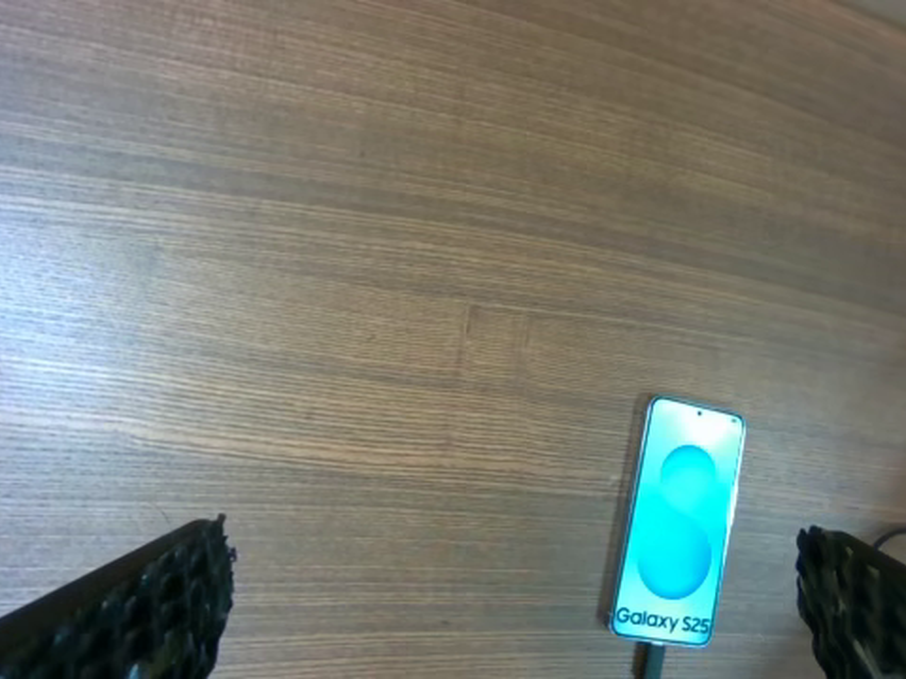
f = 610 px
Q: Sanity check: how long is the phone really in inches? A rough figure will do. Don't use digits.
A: Six inches
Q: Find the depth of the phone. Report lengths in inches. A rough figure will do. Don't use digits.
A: Fifteen inches
